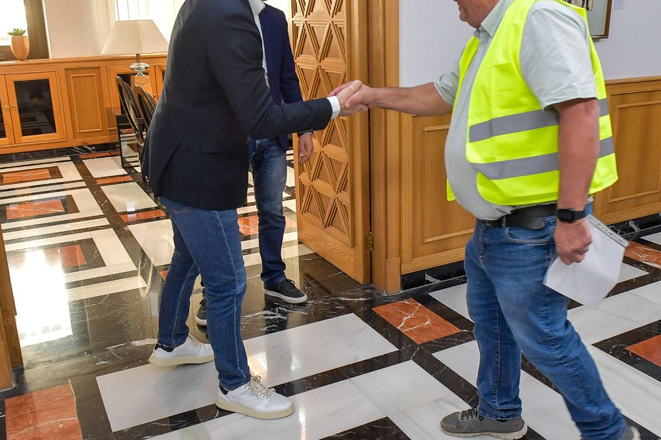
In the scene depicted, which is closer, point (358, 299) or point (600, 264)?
point (600, 264)

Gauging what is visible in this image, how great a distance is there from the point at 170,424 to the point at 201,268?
0.58 m

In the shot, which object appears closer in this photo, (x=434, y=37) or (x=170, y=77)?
(x=170, y=77)

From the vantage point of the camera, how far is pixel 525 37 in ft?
5.16

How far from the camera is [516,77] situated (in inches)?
63.7

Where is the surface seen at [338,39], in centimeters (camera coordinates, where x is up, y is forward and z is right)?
(91, 334, 4)

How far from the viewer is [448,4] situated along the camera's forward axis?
3177 mm

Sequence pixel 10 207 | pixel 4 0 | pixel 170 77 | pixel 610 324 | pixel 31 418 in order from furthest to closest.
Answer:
pixel 4 0
pixel 10 207
pixel 610 324
pixel 31 418
pixel 170 77

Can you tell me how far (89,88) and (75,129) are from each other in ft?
1.52

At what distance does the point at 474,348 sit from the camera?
2828mm

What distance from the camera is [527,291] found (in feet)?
5.79

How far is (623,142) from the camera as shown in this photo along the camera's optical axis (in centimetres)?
408

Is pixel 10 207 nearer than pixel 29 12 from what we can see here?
Yes

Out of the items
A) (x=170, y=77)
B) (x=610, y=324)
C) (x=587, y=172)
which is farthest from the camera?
(x=610, y=324)

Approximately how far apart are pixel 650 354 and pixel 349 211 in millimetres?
1592

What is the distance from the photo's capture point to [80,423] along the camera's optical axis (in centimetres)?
242

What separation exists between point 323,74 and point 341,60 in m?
0.24

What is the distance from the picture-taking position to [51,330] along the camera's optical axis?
10.4 feet

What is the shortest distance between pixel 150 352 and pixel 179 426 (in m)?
0.62

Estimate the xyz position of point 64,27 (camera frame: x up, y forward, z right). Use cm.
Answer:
(210, 735, -289)

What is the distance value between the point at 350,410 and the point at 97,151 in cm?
585

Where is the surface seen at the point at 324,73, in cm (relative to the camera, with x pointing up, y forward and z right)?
(78, 354, -3)

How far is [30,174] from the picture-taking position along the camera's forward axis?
21.3ft
